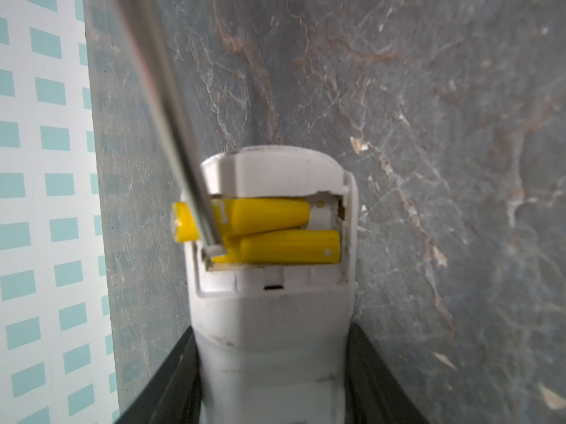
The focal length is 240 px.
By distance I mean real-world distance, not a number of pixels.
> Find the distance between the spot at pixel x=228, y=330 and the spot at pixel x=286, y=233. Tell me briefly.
That's roughly 35 millimetres.
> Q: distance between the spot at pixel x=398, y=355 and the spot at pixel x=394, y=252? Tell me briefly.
Straight line: 37 millimetres.
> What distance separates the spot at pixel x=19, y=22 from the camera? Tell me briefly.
It's roughly 287 millimetres from the lens.
